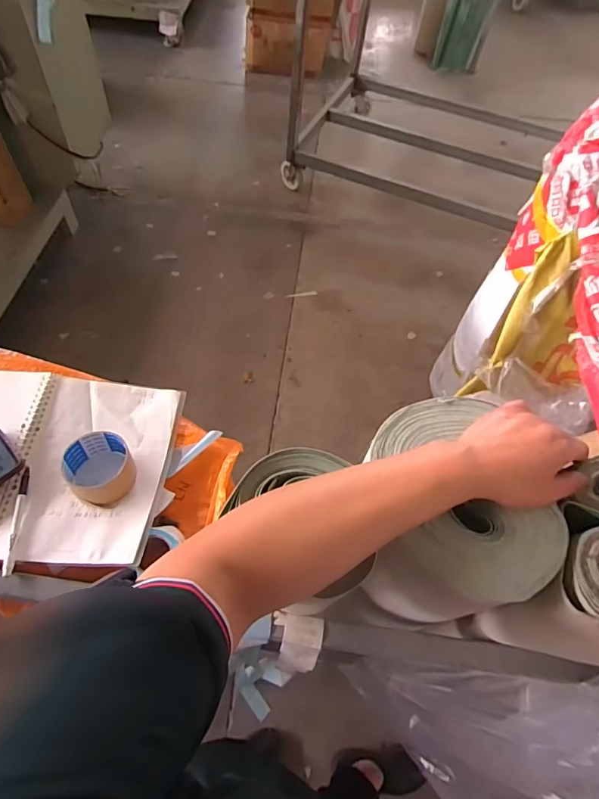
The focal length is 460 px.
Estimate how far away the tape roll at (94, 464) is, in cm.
57.9
